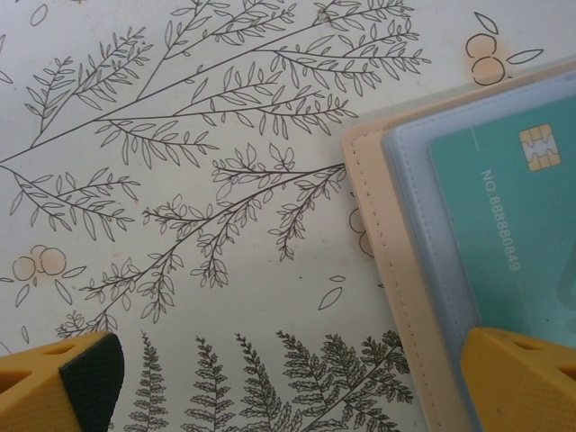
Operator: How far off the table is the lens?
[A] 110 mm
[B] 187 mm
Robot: [A] 110 mm
